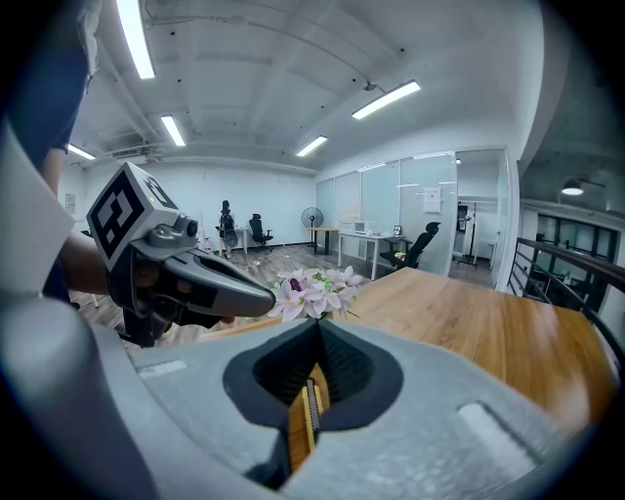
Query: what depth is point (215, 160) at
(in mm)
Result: Depth: 3434 mm.
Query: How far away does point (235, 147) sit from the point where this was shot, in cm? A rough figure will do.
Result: Roughly 373 cm from the viewpoint.
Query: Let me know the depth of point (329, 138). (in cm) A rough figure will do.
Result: Roughly 382 cm.
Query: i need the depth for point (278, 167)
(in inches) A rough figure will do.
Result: Somewhere near 173 in.
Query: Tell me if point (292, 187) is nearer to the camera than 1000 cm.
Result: yes
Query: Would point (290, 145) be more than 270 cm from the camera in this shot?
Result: yes
